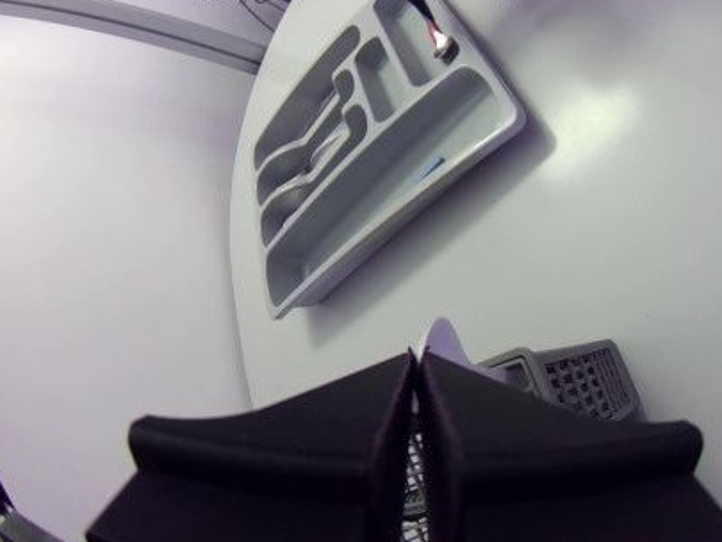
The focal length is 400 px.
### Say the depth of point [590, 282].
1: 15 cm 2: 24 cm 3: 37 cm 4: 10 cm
2

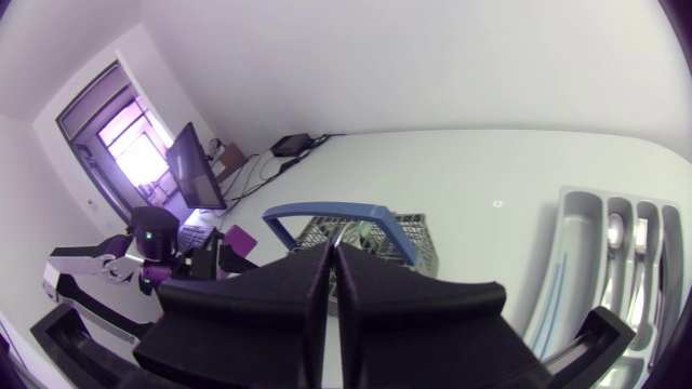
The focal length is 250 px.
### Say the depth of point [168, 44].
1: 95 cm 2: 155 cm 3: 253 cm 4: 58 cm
2

